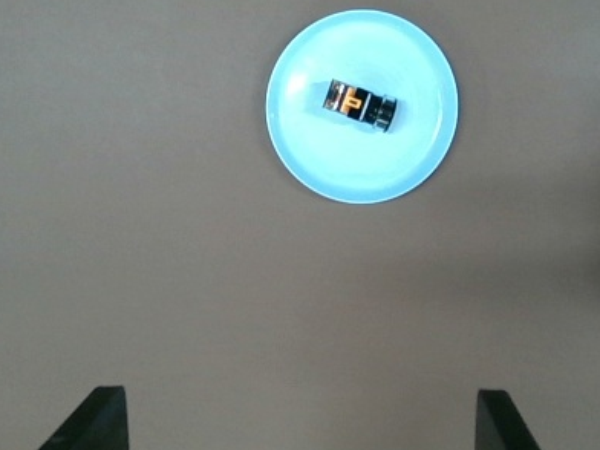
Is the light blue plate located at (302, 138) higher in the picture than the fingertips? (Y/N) Y
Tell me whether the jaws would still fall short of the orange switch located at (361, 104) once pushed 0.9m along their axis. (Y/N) N
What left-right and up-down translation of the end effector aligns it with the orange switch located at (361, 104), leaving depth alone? right: 0.03m; up: 0.11m
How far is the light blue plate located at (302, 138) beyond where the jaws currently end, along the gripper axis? around 0.44m
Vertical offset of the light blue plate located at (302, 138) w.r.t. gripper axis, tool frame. up: 0.08m
